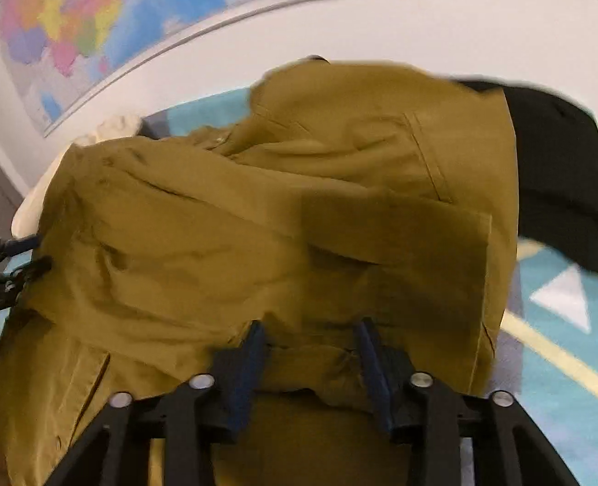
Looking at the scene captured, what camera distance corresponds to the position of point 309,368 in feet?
0.38

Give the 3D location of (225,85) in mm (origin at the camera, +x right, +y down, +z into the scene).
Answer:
(-94, -202, 310)

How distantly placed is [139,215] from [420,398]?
0.18 m

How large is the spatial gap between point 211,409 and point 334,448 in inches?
2.45

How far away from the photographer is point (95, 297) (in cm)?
15.6

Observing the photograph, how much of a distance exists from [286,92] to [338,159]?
0.247ft

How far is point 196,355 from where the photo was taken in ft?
0.41

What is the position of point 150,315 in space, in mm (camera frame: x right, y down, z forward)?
(-87, 41, 144)

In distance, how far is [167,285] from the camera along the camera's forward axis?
0.483 ft

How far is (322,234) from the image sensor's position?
0.13 meters

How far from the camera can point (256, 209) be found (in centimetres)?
14.0

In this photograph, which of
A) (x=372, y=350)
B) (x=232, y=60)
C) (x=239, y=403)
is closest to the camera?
(x=239, y=403)

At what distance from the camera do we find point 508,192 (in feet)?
0.37

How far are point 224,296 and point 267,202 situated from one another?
52mm

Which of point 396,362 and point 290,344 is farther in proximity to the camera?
point 290,344

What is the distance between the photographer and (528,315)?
0.358 ft

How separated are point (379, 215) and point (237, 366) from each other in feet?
0.27

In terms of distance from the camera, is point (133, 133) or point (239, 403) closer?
point (239, 403)

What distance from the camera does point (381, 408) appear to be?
68mm

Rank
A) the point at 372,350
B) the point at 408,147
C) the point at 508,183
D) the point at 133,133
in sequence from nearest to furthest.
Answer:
the point at 372,350 < the point at 508,183 < the point at 408,147 < the point at 133,133

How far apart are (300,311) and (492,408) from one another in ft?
0.30

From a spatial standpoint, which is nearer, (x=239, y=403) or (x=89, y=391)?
(x=239, y=403)

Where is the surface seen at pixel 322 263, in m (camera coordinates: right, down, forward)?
(0.011, 0.010, 0.132)
